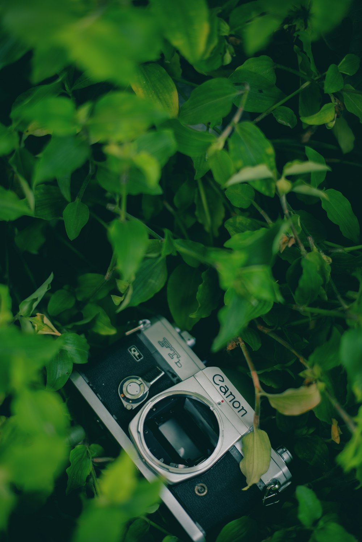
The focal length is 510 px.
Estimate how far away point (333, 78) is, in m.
0.32
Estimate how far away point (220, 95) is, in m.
0.30
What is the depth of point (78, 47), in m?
0.20
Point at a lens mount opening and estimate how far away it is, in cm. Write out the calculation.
Location: (180, 431)
Edges: (139, 422), (222, 441)
Size in pixels = √((222 − 139)² + (441 − 422)²) = 85 px
Real size ≈ 6.0 cm
Distance = focal length × real size / size in pixels = 510 × 6.0 / 85 = 36.0 cm
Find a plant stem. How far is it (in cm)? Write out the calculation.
Location: (255, 380)
Edges: (240, 337), (258, 426)
Size in pixels = √((258 − 240)² + (426 − 337)²) = 91 px
Real size ≈ 5.9 cm
Distance = focal length × real size / size in pixels = 510 × 5.9 / 91 = 33.1 cm
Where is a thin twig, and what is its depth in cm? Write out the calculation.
Location: (291, 224)
Edges: (281, 195), (304, 257)
Size in pixels = √((304 − 281)² + (257 − 195)²) = 66 px
Real size ≈ 3.7 cm
Distance = focal length × real size / size in pixels = 510 × 3.7 / 66 = 28.6 cm
